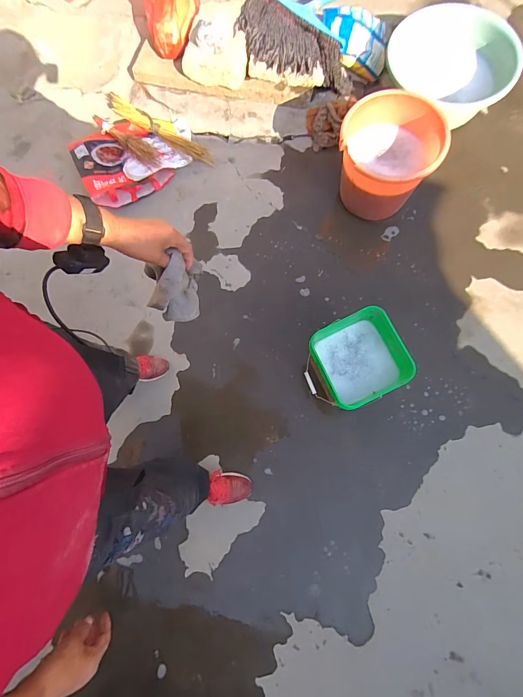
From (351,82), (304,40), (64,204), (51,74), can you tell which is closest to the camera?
(64,204)

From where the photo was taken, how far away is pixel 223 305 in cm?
132.0

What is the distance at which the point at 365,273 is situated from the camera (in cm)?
129.4

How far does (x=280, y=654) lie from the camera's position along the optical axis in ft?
3.481

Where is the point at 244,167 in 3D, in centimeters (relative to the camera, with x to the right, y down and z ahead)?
(-7.1, -75.5, 142.0)

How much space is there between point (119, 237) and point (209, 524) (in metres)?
0.999

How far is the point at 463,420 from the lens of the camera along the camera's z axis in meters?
1.178

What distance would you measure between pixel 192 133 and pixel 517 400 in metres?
1.652

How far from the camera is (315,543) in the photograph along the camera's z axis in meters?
1.115

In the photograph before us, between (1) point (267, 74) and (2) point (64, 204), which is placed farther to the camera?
(1) point (267, 74)

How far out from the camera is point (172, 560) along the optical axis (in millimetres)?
1126

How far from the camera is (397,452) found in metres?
1.162

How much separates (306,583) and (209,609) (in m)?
0.318

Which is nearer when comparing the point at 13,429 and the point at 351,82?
the point at 13,429

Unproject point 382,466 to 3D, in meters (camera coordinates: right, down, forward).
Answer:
(0.410, 0.400, 1.155)

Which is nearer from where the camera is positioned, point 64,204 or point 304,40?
point 64,204

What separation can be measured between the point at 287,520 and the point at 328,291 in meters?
0.823

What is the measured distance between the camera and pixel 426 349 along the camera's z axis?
1.243 metres

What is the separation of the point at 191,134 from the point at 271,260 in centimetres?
69.1

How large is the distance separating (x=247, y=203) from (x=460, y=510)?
1351mm

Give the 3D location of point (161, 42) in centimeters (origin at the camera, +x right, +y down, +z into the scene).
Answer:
(-41.7, -127.4, 141.7)

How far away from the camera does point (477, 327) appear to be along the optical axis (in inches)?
49.29

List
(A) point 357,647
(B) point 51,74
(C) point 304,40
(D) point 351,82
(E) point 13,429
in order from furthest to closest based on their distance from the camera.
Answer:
(B) point 51,74, (D) point 351,82, (C) point 304,40, (A) point 357,647, (E) point 13,429
